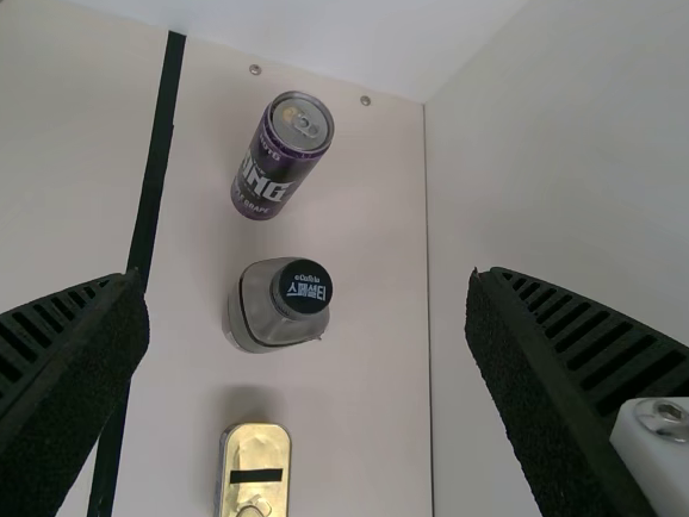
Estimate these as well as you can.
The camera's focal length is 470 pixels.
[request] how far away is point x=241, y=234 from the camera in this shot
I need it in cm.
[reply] 47.7 centimetres or so.
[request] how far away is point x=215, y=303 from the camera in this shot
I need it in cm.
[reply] 44.9 centimetres or so.
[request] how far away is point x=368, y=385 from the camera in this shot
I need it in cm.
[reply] 48.8 centimetres or so.
